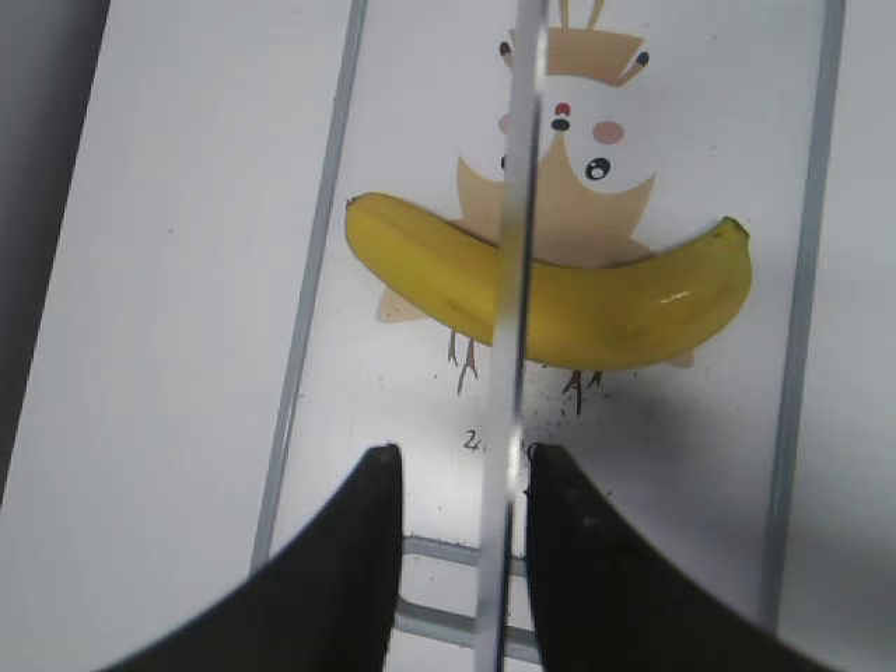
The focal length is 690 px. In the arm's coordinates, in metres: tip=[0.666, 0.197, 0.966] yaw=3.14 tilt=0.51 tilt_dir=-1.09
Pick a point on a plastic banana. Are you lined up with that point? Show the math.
Plastic banana: at (633, 315)
Where the gripper would land: (562, 429)
Offset right in the picture ≈ 0.030 m
Offset up in the picture ≈ 0.045 m
Picture right, in the arm's axes = (cos(yaw), sin(yaw)) = (cos(3.14), sin(3.14)) = (-1.000, 0.002)
Picture up, in the arm's axes = (-sin(yaw), cos(yaw)) = (-0.002, -1.000)
Move = offset right × picture right + offset up × picture up = 0.030 × (-1.000, 0.002) + 0.045 × (-0.002, -1.000) = (-0.030, -0.045) m
Target = tip + move = (0.666, 0.197) + (-0.030, -0.045) = (0.636, 0.152) m
Length of the move = √((-0.030)² + (-0.045)²) = 0.054 m
Lined up (within 0.02 m)? 0.054 ≥ 0.02, so no
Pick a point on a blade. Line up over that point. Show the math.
Blade: at (529, 59)
Where the gripper would land: (562, 429)
Offset right in the picture ≈ -0.013 m
Offset up in the picture ≈ 0.160 m
Picture right, in the arm's axes = (cos(yaw), sin(yaw)) = (cos(3.14), sin(3.14)) = (-1.000, 0.002)
Picture up, in the arm's axes = (-sin(yaw), cos(yaw)) = (-0.002, -1.000)
Move = offset right × picture right + offset up × picture up = -0.013 × (-1.000, 0.002) + 0.160 × (-0.002, -1.000) = (0.013, -0.160) m
Target = tip + move = (0.666, 0.197) + (0.013, -0.160) = (0.679, 0.037) m
Length of the move = √(0.013² + (-0.160)²) = 0.161 m
Already lined up (within 0.02 m)? 0.161 ≥ 0.02, so no
